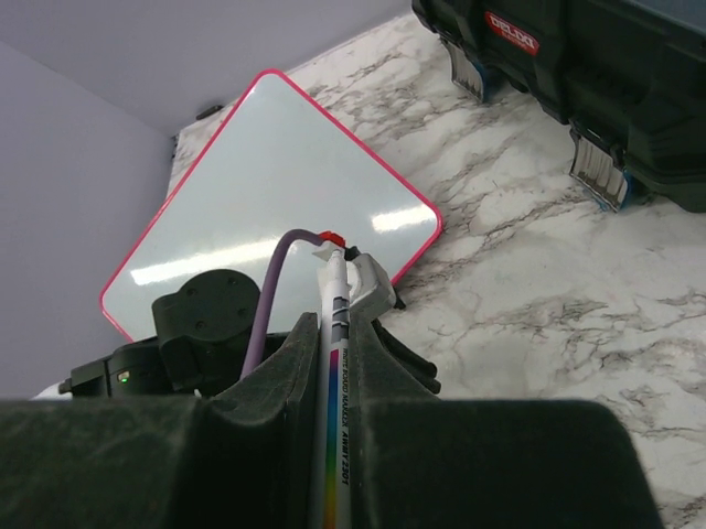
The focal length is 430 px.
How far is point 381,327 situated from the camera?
360 mm

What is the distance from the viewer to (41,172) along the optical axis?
795mm

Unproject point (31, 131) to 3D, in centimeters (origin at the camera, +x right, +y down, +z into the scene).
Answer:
(-60.1, -25.1, 79.2)

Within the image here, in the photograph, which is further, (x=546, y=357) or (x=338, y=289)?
(x=546, y=357)

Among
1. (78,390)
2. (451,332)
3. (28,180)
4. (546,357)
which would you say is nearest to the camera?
(78,390)

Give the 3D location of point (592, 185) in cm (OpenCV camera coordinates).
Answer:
(24.0, -8.2, 43.5)

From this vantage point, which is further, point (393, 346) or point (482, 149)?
point (482, 149)

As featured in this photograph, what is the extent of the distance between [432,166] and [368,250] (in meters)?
0.150

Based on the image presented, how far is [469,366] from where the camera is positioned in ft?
1.534

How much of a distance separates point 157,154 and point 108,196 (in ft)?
0.560

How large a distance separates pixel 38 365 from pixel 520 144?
843 millimetres

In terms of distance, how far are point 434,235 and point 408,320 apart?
0.107 m

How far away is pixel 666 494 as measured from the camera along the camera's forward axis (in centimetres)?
34.7

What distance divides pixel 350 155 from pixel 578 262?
27.8 centimetres

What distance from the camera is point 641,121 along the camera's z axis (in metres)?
0.297

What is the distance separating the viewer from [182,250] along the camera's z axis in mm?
579

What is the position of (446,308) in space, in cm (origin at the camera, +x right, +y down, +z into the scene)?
(10.5, 4.8, 50.2)

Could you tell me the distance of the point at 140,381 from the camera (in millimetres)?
310

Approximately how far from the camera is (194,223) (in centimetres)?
57.1

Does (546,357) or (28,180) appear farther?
(28,180)

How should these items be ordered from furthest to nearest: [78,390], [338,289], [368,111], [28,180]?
1. [28,180]
2. [368,111]
3. [78,390]
4. [338,289]

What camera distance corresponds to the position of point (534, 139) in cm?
50.2
